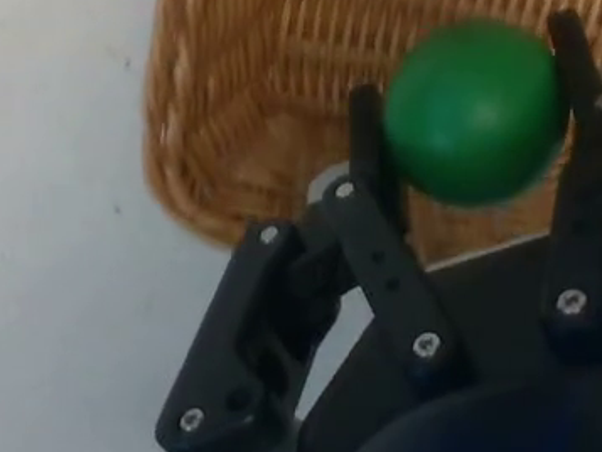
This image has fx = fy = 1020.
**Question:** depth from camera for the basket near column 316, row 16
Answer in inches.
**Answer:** It's 13.7 in away.

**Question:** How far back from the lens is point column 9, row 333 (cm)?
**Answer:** It's roughly 46.3 cm from the lens.

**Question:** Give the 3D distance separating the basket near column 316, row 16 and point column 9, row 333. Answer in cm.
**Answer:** Close to 21.3 cm.

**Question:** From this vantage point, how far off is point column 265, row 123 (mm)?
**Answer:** 364 mm from the camera.

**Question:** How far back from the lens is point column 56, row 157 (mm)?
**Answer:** Looks like 405 mm.

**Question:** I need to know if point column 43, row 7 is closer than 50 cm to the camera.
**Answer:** Yes.

